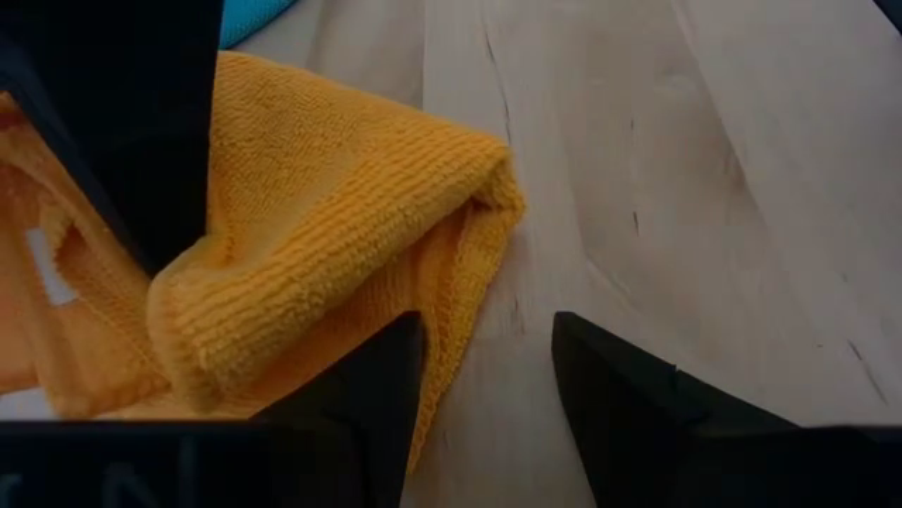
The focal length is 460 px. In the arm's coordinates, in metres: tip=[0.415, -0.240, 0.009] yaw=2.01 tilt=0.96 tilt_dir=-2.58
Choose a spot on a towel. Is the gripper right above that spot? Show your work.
Towel: at (364, 202)
Going straight down, the gripper lands at: (499, 351)
Error right in the image ≈ -0.026 m
Error up in the image ≈ 0.021 m
Image right, in the arm's axes = (cos(yaw), sin(yaw)) = (cos(2.01), sin(2.01)) = (-0.425, 0.905)
Image up, in the arm's axes = (-sin(yaw), cos(yaw)) = (-0.905, -0.425)
Move = error right * image right + error up * image up = -0.026 * (-0.425, 0.905) + 0.021 * (-0.905, -0.425) = (-0.008, -0.032) m
New position = tip + move = (0.415, -0.240) + (-0.008, -0.032) = (0.407, -0.272) m
Distance to move = sqrt((-0.008)^2 + (-0.032)^2) = 0.033 m
Lined up (within 0.02 m)? 0.033 >= 0.02, so no
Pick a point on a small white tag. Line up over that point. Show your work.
Small white tag: at (61, 294)
Going straight down, the gripper lands at: (499, 351)
Error right in the image ≈ -0.115 m
Error up in the image ≈ 0.014 m
Image right, in the arm's axes = (cos(yaw), sin(yaw)) = (cos(2.01), sin(2.01)) = (-0.425, 0.905)
Image up, in the arm's axes = (-sin(yaw), cos(yaw)) = (-0.905, -0.425)
Move = error right * image right + error up * image up = -0.115 * (-0.425, 0.905) + 0.014 * (-0.905, -0.425) = (0.036, -0.110) m
New position = tip + move = (0.415, -0.240) + (0.036, -0.110) = (0.451, -0.350) m
Distance to move = sqrt(0.036^2 + (-0.110)^2) = 0.116 m
Lined up to begin with (within 0.02 m)? 0.116 >= 0.02, so no
